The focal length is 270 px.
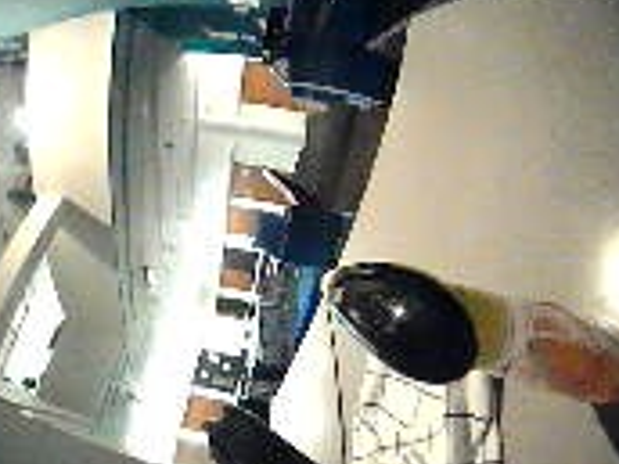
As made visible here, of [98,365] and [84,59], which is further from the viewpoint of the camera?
[98,365]

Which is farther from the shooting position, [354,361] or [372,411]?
[354,361]

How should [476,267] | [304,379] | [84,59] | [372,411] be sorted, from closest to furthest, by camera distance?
1. [476,267]
2. [372,411]
3. [304,379]
4. [84,59]

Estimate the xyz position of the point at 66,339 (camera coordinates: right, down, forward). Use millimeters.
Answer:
(-3956, 1686, 3097)

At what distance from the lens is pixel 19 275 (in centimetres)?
202.2

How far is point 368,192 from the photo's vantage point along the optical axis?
0.768 m

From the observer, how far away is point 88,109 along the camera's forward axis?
2648mm

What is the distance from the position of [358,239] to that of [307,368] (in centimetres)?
50.7

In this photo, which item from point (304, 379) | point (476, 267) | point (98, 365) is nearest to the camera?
point (476, 267)

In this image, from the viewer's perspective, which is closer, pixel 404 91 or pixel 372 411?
pixel 372 411

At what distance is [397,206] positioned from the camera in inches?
23.31

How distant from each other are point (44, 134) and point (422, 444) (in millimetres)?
4656

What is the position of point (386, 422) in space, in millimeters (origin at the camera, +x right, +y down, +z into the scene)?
(143, 294, 380)

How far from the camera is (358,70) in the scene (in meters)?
2.443

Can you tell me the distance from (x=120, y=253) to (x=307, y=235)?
3068mm

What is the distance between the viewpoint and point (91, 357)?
3.089 metres

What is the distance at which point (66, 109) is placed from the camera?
2.572 metres

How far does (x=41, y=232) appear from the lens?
8.020 ft

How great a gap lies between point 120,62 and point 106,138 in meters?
1.076

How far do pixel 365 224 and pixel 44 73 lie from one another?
4448mm

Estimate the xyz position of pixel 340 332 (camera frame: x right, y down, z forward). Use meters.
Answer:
(0.093, 0.272, 0.735)

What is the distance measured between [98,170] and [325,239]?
3.036 meters

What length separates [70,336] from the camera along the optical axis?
3155 mm
